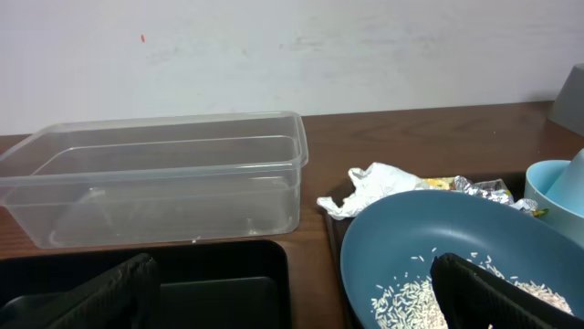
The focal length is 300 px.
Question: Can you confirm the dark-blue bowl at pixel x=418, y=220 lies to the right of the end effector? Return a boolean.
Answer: True

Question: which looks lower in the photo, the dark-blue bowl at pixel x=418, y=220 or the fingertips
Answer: The fingertips

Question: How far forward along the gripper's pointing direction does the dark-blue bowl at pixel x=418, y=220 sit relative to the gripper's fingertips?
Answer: Around 7.2 in

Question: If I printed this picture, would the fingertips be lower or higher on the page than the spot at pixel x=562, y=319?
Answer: Higher

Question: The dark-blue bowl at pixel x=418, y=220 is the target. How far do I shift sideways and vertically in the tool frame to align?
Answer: 5.1 in to the right and 4.6 in down

